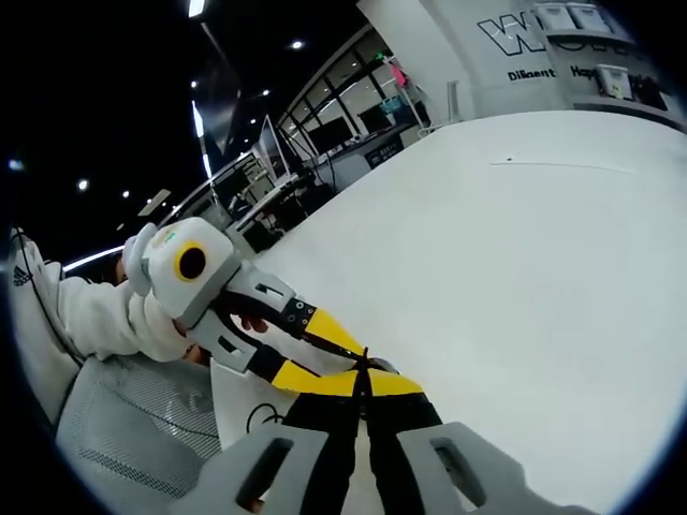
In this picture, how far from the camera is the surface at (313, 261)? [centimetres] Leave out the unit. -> 37.0
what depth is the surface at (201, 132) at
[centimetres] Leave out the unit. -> 273.3
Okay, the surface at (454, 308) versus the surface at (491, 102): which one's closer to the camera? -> surface at (454, 308)
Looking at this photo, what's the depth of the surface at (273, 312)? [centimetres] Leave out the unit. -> 15.3
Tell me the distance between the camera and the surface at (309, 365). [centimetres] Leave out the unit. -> 19.1
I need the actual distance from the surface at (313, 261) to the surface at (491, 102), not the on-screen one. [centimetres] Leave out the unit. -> 111.8
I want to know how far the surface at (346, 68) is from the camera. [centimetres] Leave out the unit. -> 286.7
